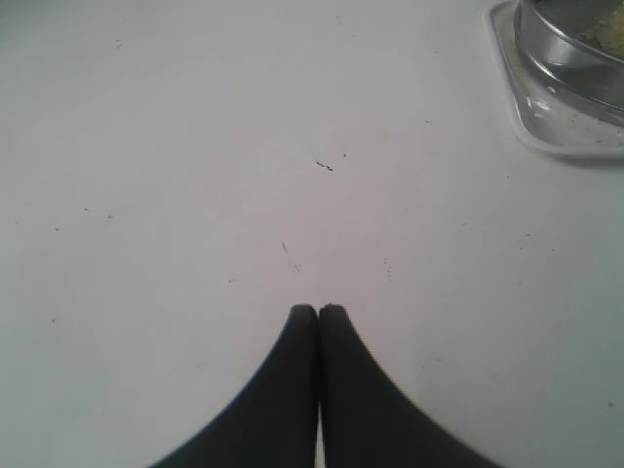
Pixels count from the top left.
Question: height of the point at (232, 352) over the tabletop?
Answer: 0 mm.

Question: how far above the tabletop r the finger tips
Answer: 108 mm.

